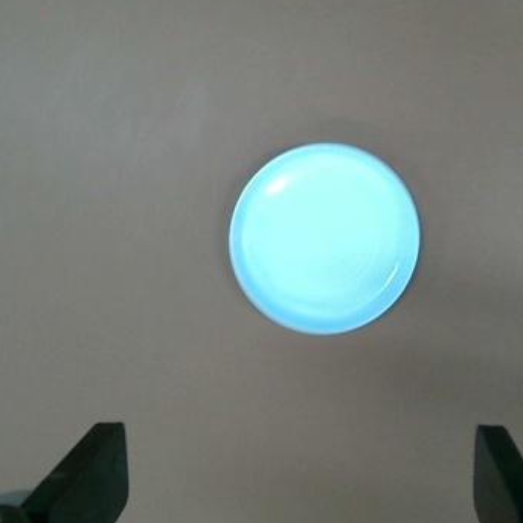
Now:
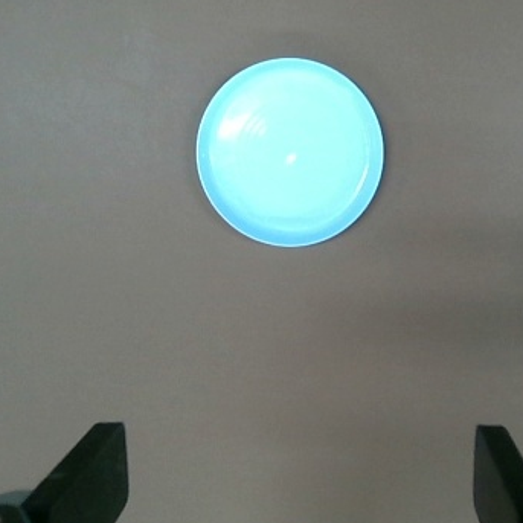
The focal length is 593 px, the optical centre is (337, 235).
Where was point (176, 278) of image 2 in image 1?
[185, 342]
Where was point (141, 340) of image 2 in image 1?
[137, 400]
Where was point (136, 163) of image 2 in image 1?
[167, 221]
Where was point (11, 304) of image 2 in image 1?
[10, 341]
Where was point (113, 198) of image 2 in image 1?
[137, 252]
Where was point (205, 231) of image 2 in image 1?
[224, 299]
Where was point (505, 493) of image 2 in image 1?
on the gripper
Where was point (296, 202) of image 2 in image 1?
[321, 286]
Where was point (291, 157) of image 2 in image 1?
[325, 241]
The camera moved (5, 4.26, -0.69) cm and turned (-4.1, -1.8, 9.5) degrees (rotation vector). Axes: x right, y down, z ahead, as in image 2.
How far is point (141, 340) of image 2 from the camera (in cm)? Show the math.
Same point in image 1: (137, 400)
Lens distortion: small
Corrected for the turn = (137, 400) rotated by (4.1, 1.8, -9.5) degrees = (187, 382)
Shift in x = 187 - 141 = 46 px
Pixels from centre = 187 - 337 = -150 px
Depth = (focal length * move right - pixels from centre * move ahead) / shift = (593 * 5 - (-150) * (-0.69)) / 46 = (2965 - 103.5) / 46 = 2861.5 / 46 = 62.2 cm
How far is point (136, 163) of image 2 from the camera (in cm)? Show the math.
Same point in image 1: (167, 221)
Lens distortion: small
Corrected for the turn = (167, 221) rotated by (4.1, 1.8, -9.5) degrees = (183, 206)
Shift in x = 183 - 136 = 47 px
Pixels from centre = 183 - 337 = -154 px
Depth = (focal length * move right - pixels from centre * move ahead) / shift = (593 * 5 - (-154) * (-0.69)) / 47 = (2965 - 106.26) / 47 = 2858.74 / 47 = 60.8 cm
